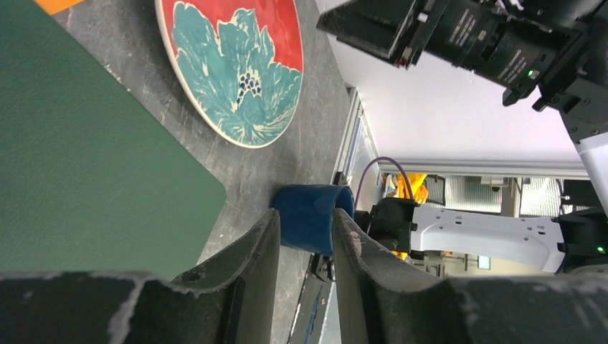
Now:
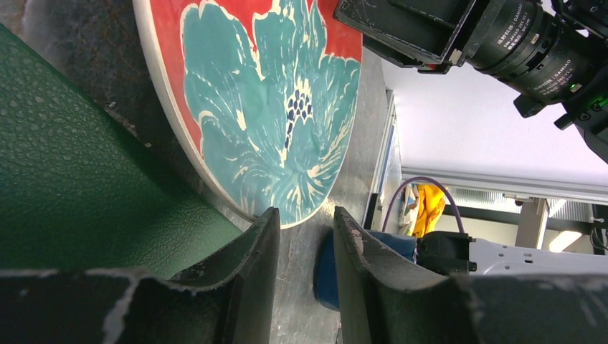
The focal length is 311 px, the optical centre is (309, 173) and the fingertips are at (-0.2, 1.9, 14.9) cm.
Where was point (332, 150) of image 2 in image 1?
[276, 121]
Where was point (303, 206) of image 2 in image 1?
[245, 138]
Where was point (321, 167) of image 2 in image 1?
[265, 128]
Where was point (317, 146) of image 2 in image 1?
[263, 115]
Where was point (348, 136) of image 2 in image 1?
[290, 117]
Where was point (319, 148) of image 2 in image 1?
[265, 117]
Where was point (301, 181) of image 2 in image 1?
[247, 127]
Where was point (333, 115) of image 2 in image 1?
[279, 101]
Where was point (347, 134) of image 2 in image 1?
[289, 115]
